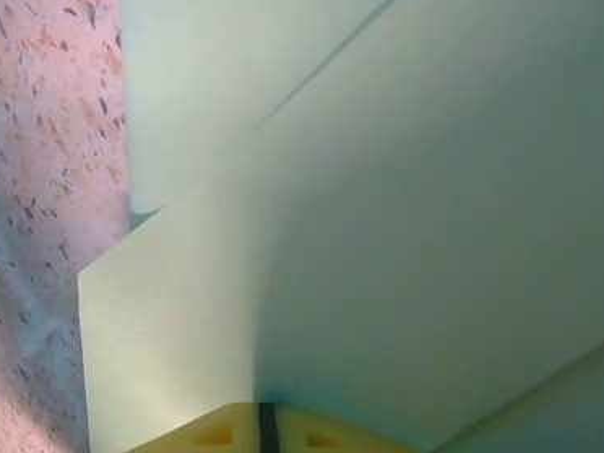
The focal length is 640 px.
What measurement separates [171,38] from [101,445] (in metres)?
0.109

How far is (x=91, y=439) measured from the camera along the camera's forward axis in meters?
0.151

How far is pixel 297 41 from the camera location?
6.4cm

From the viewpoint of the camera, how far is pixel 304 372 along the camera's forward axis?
0.085 metres

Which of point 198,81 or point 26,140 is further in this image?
point 26,140

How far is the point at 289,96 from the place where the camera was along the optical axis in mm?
68

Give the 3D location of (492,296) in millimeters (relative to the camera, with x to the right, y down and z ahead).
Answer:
(18, 7, 62)

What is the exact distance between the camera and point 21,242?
136mm

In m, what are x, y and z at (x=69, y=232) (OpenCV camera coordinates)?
(-0.044, 0.001, 0.117)

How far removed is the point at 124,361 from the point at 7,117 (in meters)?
0.051

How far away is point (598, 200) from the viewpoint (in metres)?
0.052

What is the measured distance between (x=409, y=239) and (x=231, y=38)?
0.029 metres

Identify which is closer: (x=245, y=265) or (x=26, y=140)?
(x=245, y=265)

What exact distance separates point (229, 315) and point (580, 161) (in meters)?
0.055

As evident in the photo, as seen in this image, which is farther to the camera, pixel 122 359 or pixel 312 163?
pixel 122 359

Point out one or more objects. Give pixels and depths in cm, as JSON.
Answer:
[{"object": "paper", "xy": [476, 179], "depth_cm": 5.8}]

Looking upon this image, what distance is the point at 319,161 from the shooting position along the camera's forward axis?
6.9 centimetres

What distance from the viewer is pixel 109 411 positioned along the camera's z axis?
0.447 ft
